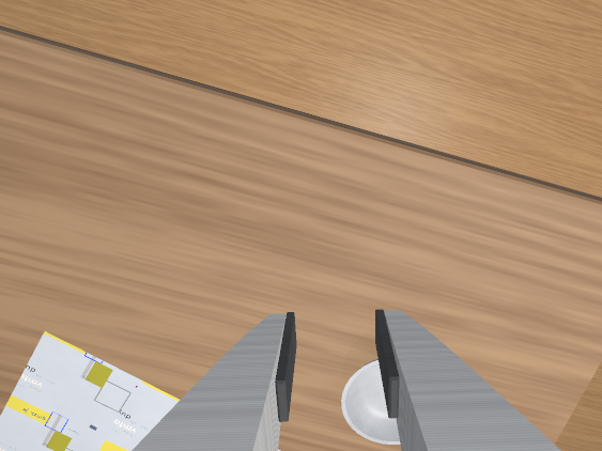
1. How far is point x=95, y=312 in front of your fingers, counting only the gripper's forward direction in inches?
6.1
2. What would it take, sideways and vertically, for the arm to point at point x=269, y=134 in inches? Use signs: + is right and up.
(-1.5, 1.2)
3. I want to point straight at point x=119, y=84. In my camera view, up or down?
up
4. Operator question: is point x=119, y=84 to the gripper's left in this view?
Yes.
5. State the lateral offset of point x=95, y=312 with respect to the gripper tips. Report lengths in inches. Use signs: + is right.
-6.8
6. Estimate how much forward motion is left before the fingertips draw level with point x=119, y=84. Report lengths in inches.
6.2
7. Tell me the along-axis distance from the gripper's tips to point x=269, y=134. Report lengths in inches.
6.1
